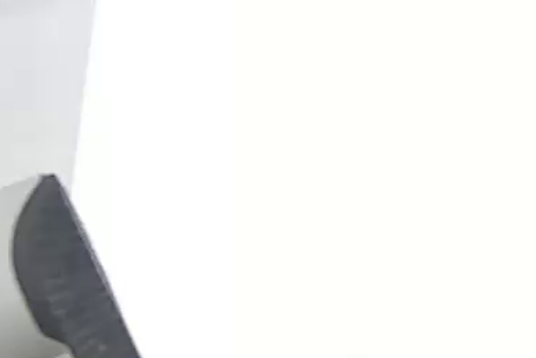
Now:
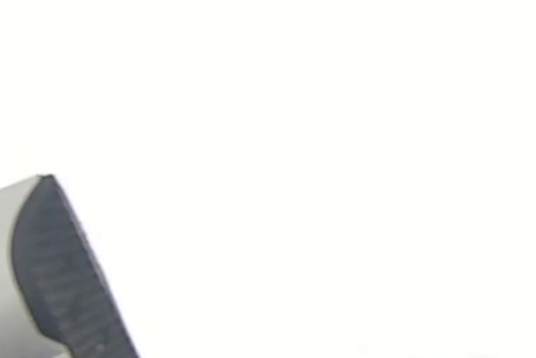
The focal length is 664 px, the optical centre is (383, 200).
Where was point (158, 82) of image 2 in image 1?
[411, 54]
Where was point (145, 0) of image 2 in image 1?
out of view
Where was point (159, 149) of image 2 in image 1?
[407, 125]
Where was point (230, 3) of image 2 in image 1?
out of view
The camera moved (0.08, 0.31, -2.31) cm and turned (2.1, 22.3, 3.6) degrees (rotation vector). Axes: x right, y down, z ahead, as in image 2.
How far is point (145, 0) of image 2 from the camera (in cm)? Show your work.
Same point in image 1: out of view, so can't triangulate
Estimated depth ≈ 27.7 cm
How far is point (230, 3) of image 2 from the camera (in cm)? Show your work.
Same point in image 1: out of view, so can't triangulate
Estimated depth ≈ 28.6 cm
